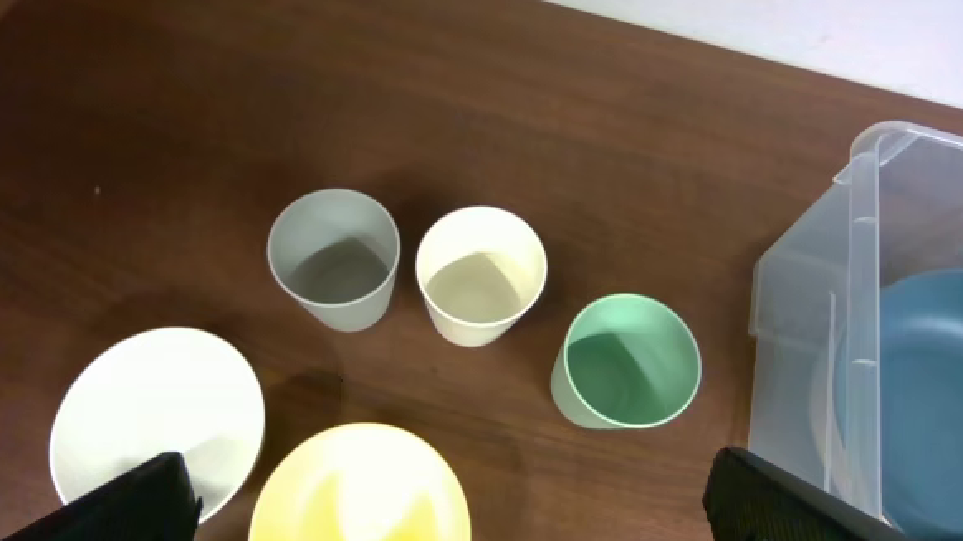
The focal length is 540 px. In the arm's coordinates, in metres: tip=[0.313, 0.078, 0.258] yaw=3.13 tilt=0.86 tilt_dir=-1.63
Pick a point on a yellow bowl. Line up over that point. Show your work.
Yellow bowl: at (361, 513)
Spot straight below the gripper: (434, 507)
Error right in the image: about -0.045 m
Error up in the image: about -0.004 m
Image right, in the arm's axes = (cos(yaw), sin(yaw)) = (cos(3.13), sin(3.13)) = (-1.000, 0.012)
Image up, in the arm's axes = (-sin(yaw), cos(yaw)) = (-0.012, -1.000)
Move = error right * image right + error up * image up = -0.045 * (-1.000, 0.012) + (-0.004) * (-0.012, -1.000) = (0.045, 0.003) m
Target = tip + move = (0.313, 0.078) + (0.045, 0.003) = (0.358, 0.081) m
Distance to move = sqrt(0.045^2 + 0.003^2) = 0.045 m
Lined up before the move (within 0.02 m)? 0.045 >= 0.02, so no
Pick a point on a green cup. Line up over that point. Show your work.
Green cup: at (626, 378)
Spot straight below the gripper: (434, 507)
Error right in the image: about 0.131 m
Error up in the image: about 0.085 m
Image right, in the arm's axes = (cos(yaw), sin(yaw)) = (cos(3.13), sin(3.13)) = (-1.000, 0.012)
Image up, in the arm's axes = (-sin(yaw), cos(yaw)) = (-0.012, -1.000)
Move = error right * image right + error up * image up = 0.131 * (-1.000, 0.012) + 0.085 * (-0.012, -1.000) = (-0.132, -0.083) m
Target = tip + move = (0.313, 0.078) + (-0.132, -0.083) = (0.181, -0.005) m
Distance to move = sqrt((-0.132)^2 + (-0.083)^2) = 0.156 m
Lined up before the move (within 0.02 m)? 0.156 >= 0.02, so no
